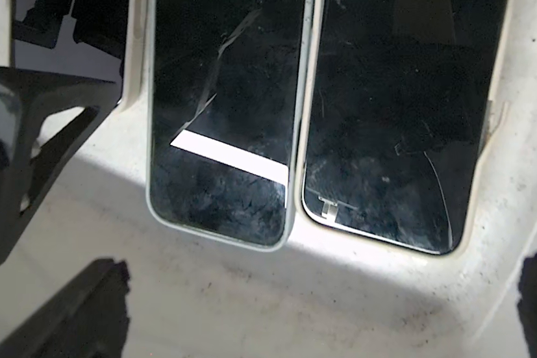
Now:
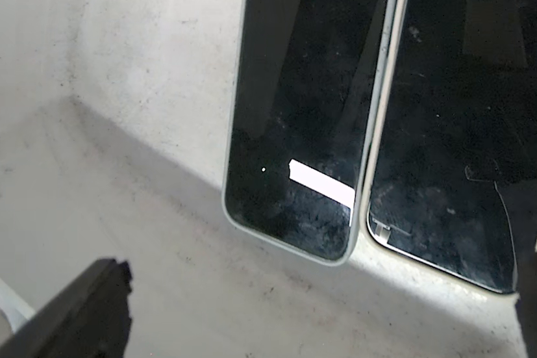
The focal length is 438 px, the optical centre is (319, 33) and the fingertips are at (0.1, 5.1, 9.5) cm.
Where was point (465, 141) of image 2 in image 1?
[395, 107]
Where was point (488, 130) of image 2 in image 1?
[417, 93]
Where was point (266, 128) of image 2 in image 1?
[190, 115]
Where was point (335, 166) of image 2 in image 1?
[265, 148]
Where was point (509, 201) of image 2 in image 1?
[439, 163]
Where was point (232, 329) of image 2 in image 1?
[168, 333]
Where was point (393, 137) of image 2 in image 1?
[323, 110]
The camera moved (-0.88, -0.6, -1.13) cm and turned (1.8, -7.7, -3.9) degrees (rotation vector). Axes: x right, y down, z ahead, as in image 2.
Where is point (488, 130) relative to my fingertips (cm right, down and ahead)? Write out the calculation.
In image 1: (417, 93)
Lens distortion: small, but non-square pixels can throw off triangulation
Depth by eye ≈ 18.9 cm
Right of the camera ≈ 7.3 cm
Down from the camera ≈ 3.9 cm
From the fingertips = (right, down, depth) − fingertips = (7.3, 3.9, 18.9) − (0.1, 5.1, 9.5) = (7.2, -1.2, 9.4) cm
Between the fingers? no
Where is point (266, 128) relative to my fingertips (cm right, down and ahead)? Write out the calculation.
In image 1: (190, 115)
Lens distortion: small
Without the rotation = (190, 115) rotated by (-1.8, 7.7, 3.9) degrees = (246, 120)
Parallax in x = 246 − 266 = -20 px
Pixels from centre = 246 − 319 = -73 px
Depth = (focal length × move right − pixels from centre × move ahead) ÷ parallax = (438 × (-0.88) − (-73) × (-1.13)) ÷ (-20) = (-385.44 − 82.49) ÷ (-20) = -467.93 ÷ (-20) = 23.4 cm
Right of the camera ≈ -2.8 cm
Down from the camera ≈ 4.7 cm
From the fingertips = (right, down, depth) − fingertips = (-2.8, 4.7, 23.4) − (0.1, 5.1, 9.5) = (-2.9, -0.4, 13.9) cm
Between the fingers? no
